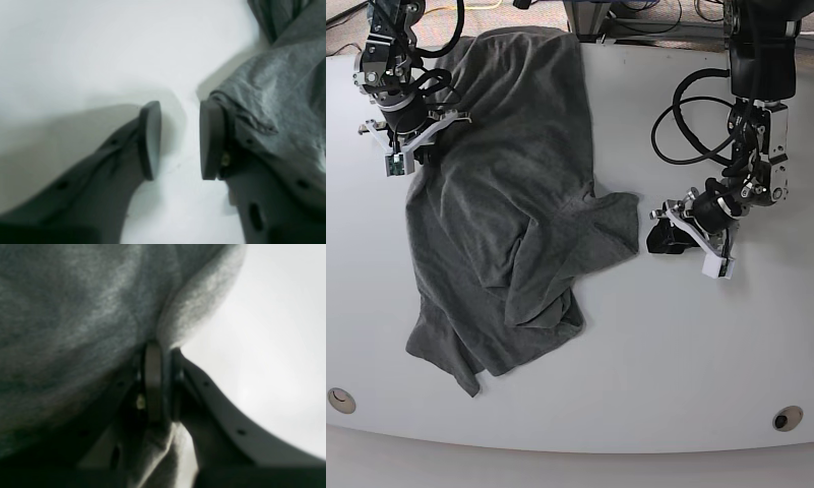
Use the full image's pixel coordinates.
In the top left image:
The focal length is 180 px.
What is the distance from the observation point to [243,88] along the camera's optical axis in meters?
0.134

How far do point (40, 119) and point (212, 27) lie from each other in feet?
0.467

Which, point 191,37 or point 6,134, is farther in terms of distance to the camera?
point 191,37

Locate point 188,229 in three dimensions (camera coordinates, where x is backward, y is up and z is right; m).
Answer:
(-0.117, -0.070, 0.016)

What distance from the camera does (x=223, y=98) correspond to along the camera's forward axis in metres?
0.130

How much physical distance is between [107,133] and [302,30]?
7.87 inches

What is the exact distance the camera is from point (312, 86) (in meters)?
0.185

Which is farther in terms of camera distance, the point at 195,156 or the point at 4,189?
the point at 195,156

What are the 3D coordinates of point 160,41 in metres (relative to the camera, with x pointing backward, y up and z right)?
(-0.133, 0.058, -0.001)

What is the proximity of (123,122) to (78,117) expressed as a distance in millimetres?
24

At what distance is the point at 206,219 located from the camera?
0.404ft

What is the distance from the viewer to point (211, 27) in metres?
0.156

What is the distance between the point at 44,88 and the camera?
99 mm

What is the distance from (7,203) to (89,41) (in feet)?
0.297

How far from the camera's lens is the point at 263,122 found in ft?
0.465

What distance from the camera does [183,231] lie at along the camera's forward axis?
0.116 metres
